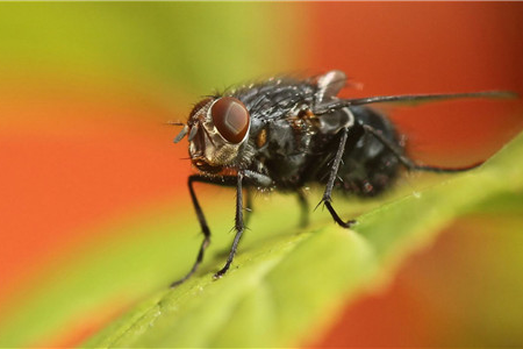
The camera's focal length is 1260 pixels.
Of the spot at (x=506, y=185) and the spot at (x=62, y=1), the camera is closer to the spot at (x=506, y=185).
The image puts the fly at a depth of 4 cm.
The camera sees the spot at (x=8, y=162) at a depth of 5 cm.
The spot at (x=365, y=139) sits 4 cm from the camera.
